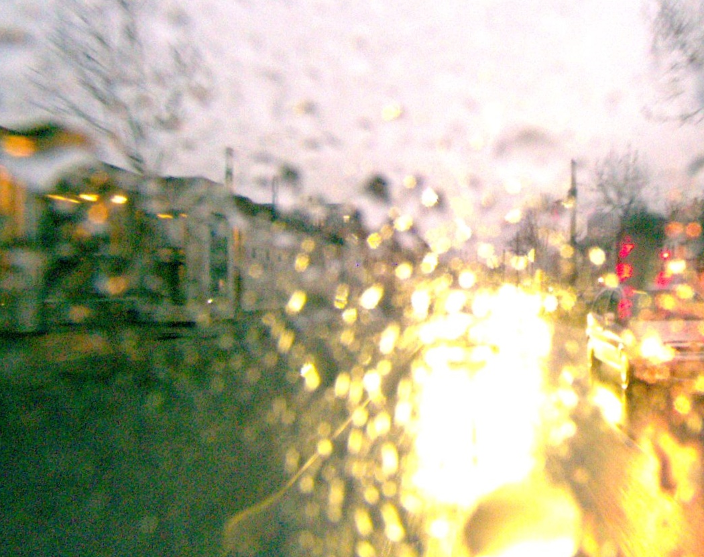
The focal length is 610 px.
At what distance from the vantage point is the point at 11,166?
18874mm

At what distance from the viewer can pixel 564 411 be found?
785 centimetres

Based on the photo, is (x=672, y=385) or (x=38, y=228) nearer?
(x=672, y=385)

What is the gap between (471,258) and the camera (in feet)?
48.1

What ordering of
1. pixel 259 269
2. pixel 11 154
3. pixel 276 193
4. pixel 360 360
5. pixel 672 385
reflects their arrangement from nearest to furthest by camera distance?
pixel 672 385 → pixel 360 360 → pixel 11 154 → pixel 259 269 → pixel 276 193

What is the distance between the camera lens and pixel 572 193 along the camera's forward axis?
31.7m

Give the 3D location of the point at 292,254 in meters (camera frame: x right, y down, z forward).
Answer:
(-3.49, -1.56, 43.45)

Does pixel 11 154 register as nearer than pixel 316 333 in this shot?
Yes

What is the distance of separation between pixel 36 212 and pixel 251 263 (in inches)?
654

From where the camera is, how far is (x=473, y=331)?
14785mm

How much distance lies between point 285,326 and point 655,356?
18.4m

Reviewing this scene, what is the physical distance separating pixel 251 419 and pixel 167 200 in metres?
17.8

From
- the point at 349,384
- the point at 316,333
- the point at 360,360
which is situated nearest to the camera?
the point at 349,384

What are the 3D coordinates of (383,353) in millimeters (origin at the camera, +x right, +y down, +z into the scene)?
(979, 1983, 16156)

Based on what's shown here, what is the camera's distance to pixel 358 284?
66.9 m

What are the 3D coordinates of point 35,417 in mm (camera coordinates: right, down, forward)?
(-3817, 1757, 8515)

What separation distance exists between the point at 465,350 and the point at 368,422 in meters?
8.84

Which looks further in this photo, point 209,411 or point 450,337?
point 450,337

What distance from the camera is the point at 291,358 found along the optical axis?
1505 cm

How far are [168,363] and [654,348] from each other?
9.50 m

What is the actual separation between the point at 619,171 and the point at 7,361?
19906 mm

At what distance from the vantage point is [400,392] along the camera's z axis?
10.1m

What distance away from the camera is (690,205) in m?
44.3
